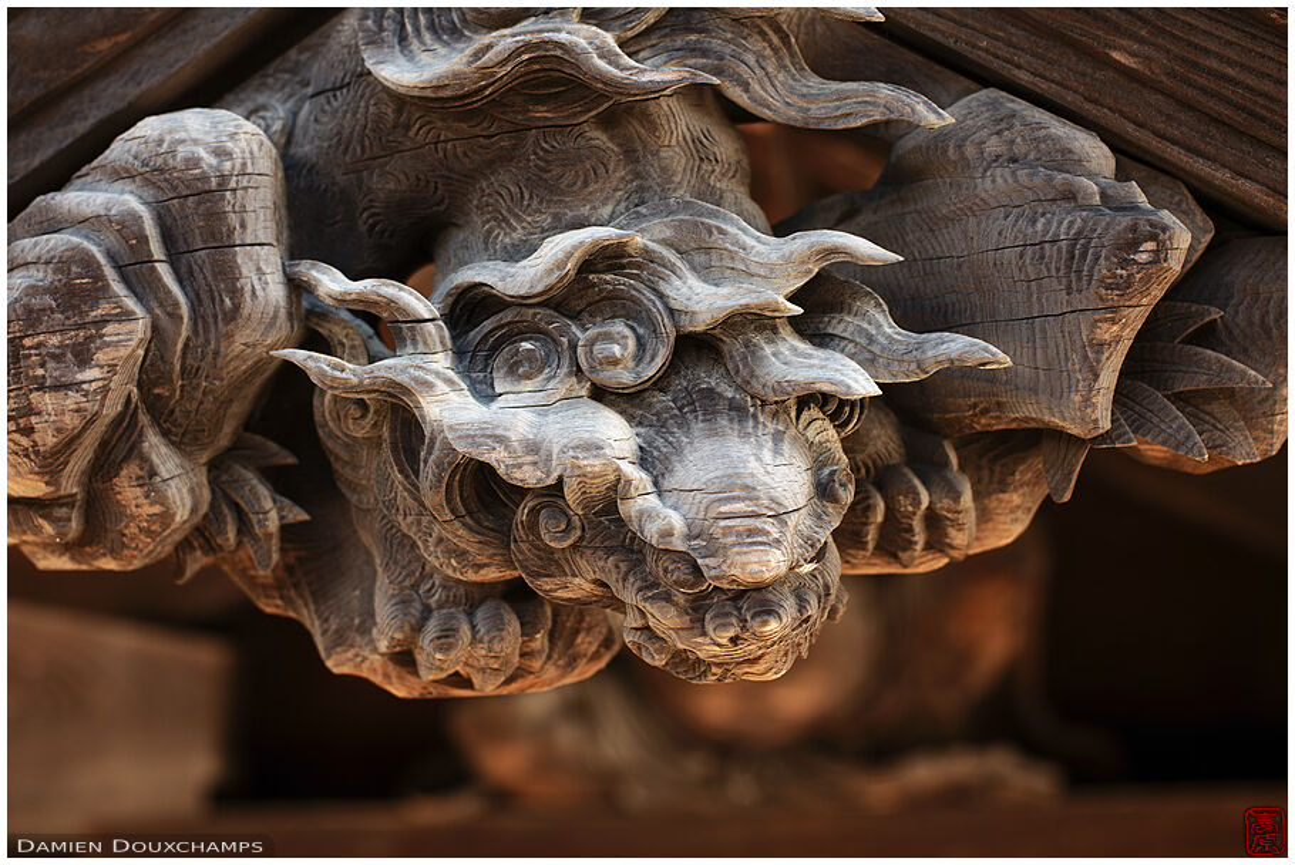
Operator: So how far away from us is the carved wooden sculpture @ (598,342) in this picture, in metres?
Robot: 1.124 m
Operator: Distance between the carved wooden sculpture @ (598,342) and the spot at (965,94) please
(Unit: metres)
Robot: 0.323 m
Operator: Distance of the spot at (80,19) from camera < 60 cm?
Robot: No
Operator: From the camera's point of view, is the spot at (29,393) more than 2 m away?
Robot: No
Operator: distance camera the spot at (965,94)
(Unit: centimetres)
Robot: 125.6 cm
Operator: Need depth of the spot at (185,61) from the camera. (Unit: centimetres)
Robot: 129.7 cm
